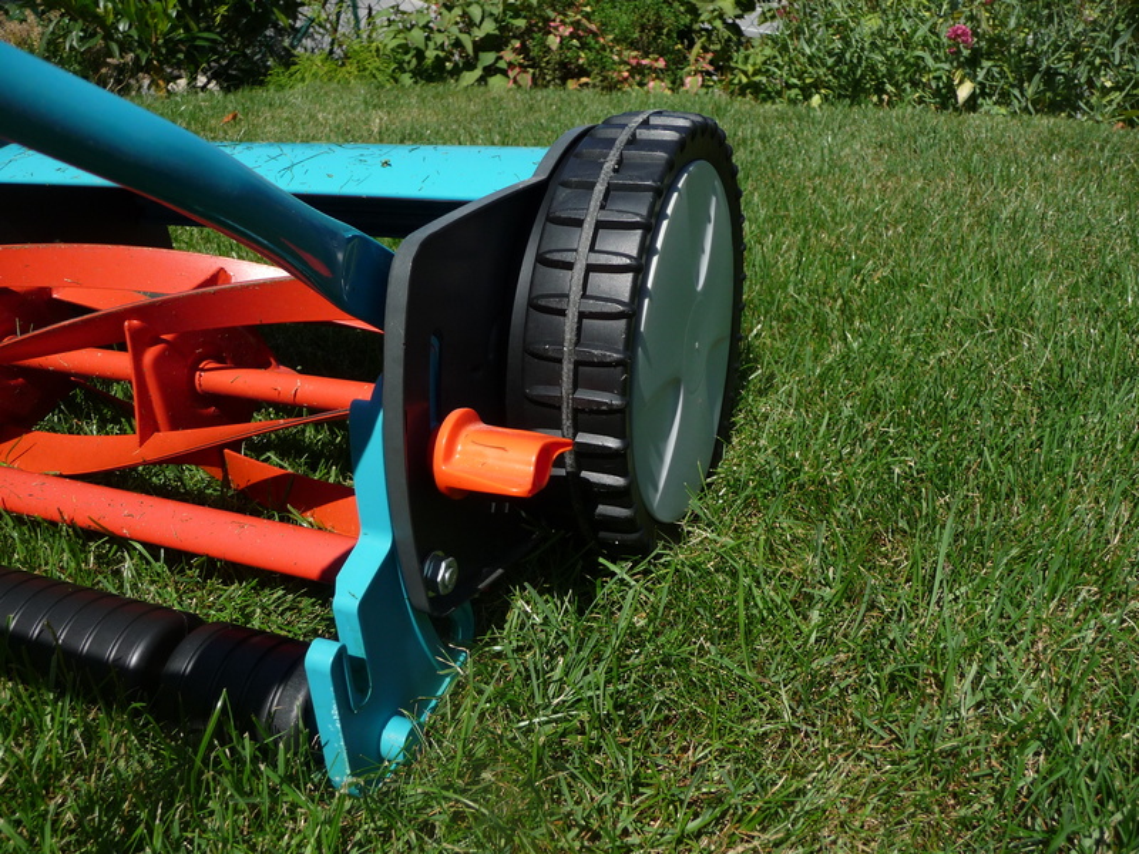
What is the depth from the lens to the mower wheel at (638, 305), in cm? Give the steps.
Opposite edges: (665, 111), (603, 546)
Actual size across the line of sight ≈ 21.4 cm
Apparent size = √((665 - 603)² + (546 - 111)²) = 439 px
Focal length ≈ 920 px
Distance = focal length × actual size / apparent size = 920 × 21.4 / 439 = 44.8 cm
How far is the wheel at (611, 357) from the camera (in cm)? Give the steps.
Opposite edges: (663, 110), (602, 546)
Actual size across the line of sight ≈ 21.4 cm
Apparent size = √((663 - 602)² + (546 - 110)²) = 440 px
Distance = focal length × actual size / apparent size = 920 × 21.4 / 440 = 44.7 cm
